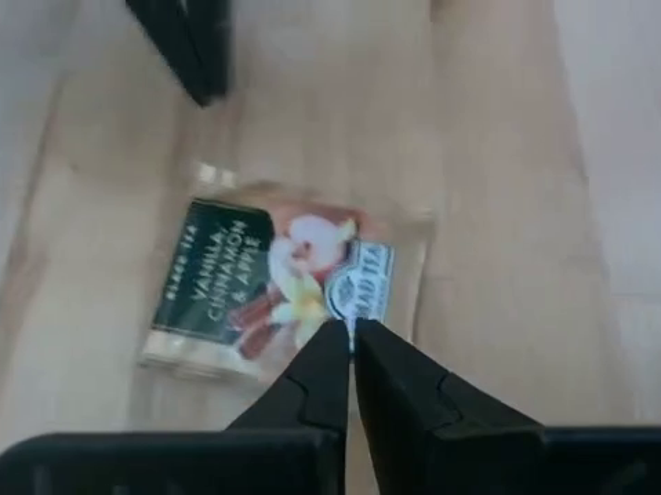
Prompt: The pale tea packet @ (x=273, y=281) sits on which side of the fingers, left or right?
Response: left

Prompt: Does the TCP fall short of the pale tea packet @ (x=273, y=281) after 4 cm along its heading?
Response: no

